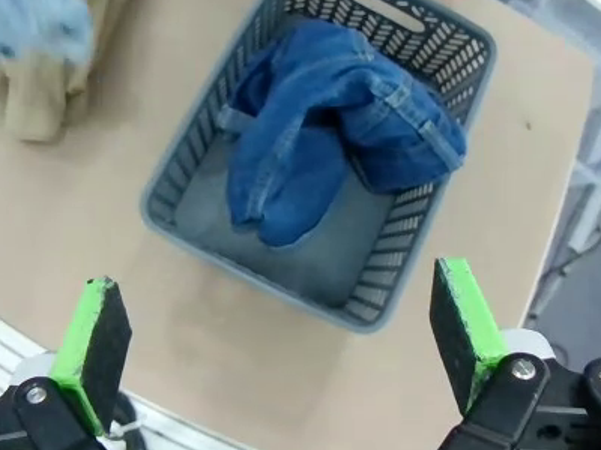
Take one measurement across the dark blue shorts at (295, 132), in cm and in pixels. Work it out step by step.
Actual size ≈ 17.5 cm
Edges: (228, 161), (420, 79)
Size in pixels = sqrt((420 - 228)^2 + (161 - 79)^2) = 209 px
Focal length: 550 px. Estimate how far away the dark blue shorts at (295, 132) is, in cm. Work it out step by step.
Distance = focal length * actual size / size in pixels = 550 * 17.5 / 209 = 46.1 cm
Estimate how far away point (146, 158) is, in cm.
55.3
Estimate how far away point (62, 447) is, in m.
0.076
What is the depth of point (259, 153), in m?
0.447
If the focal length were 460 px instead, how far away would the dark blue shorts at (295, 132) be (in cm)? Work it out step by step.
Distance = focal length * actual size / size in pixels = 460 * 17.5 / 209 = 38.5 cm
